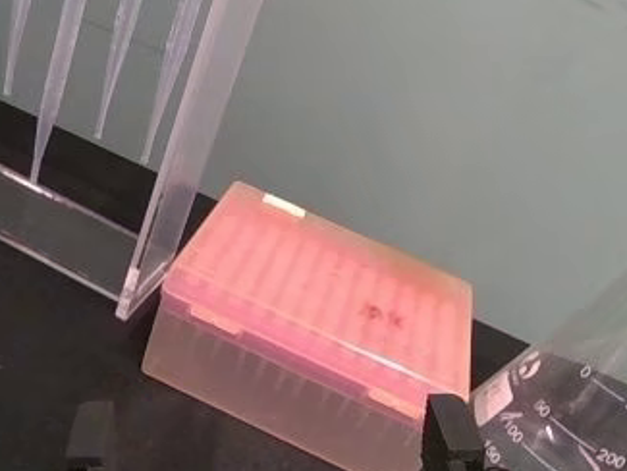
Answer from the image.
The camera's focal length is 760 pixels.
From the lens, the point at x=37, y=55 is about 73 cm away.
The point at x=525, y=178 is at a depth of 70 cm.
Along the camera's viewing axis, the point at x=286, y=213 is 33 cm out.
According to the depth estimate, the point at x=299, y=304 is 28 cm from the camera.
